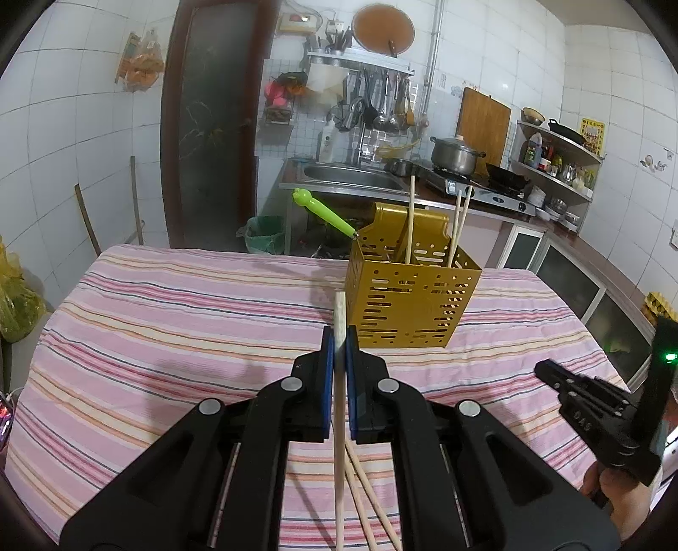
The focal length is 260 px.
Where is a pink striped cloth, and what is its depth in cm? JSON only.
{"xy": [156, 332], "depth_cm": 27.3}
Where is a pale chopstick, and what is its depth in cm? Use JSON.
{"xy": [363, 477], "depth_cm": 18.2}
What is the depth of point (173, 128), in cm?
117.0
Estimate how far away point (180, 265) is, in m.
0.39
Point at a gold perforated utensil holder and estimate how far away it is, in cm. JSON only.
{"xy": [398, 304], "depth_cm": 29.2}
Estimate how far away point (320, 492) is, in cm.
16.6
